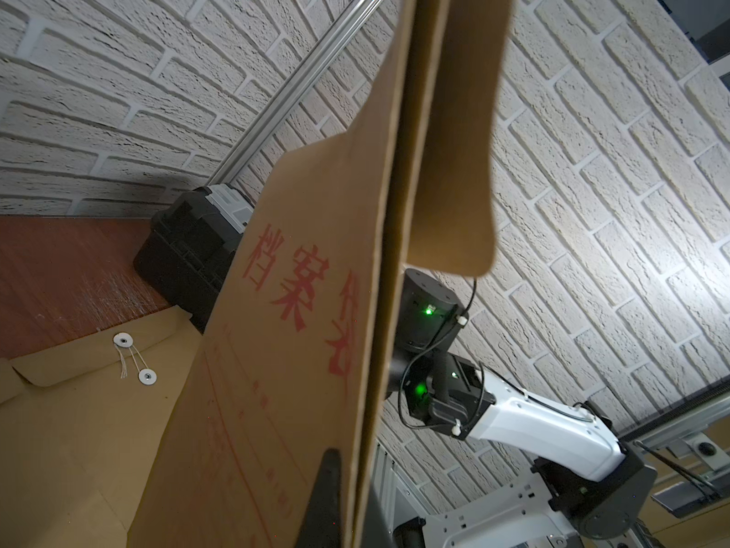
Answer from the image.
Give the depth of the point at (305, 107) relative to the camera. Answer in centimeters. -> 70 centimeters
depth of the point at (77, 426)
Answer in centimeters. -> 32 centimeters
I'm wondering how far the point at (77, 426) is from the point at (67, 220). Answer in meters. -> 0.33 meters
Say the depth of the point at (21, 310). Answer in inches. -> 14 inches
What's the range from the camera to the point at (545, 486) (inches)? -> 17 inches
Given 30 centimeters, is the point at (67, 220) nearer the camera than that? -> No
